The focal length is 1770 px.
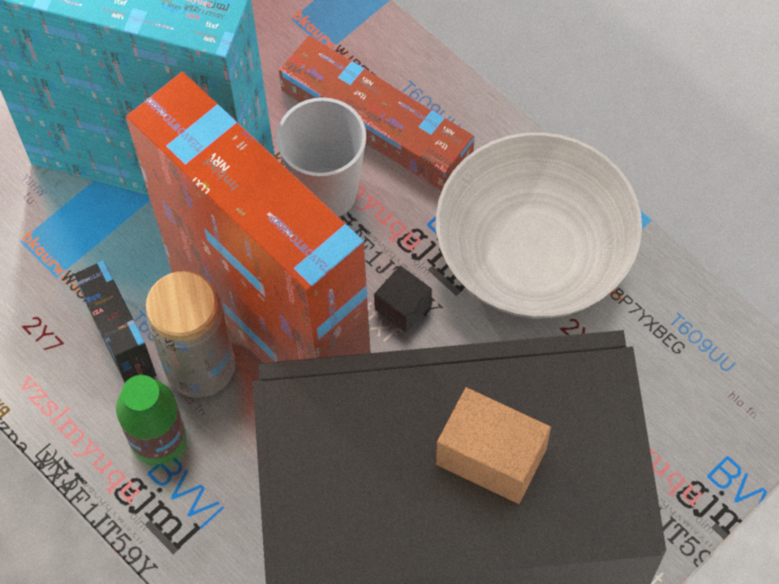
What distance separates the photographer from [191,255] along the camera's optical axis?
4.772 feet

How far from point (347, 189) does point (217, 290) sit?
0.152 metres

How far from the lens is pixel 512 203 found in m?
1.576

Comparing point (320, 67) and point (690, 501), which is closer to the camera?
point (690, 501)

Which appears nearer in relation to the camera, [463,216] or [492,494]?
[492,494]

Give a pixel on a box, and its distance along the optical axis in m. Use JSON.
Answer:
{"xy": [379, 111], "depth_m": 1.581}

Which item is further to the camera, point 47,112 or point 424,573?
point 47,112

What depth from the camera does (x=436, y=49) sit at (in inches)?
65.01

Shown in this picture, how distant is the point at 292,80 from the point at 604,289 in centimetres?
34.5

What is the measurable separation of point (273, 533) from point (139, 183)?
436mm

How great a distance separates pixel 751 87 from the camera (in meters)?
1.866

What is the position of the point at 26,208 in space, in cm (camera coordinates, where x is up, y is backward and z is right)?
(7.5, -158.8, -32.7)

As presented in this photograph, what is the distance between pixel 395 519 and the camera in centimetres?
126.4

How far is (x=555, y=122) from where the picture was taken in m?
2.285

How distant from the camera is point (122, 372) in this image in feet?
4.854

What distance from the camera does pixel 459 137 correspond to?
5.148 ft

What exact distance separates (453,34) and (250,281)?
105.4cm

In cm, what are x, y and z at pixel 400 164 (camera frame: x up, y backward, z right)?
(11.6, -159.9, 1.0)
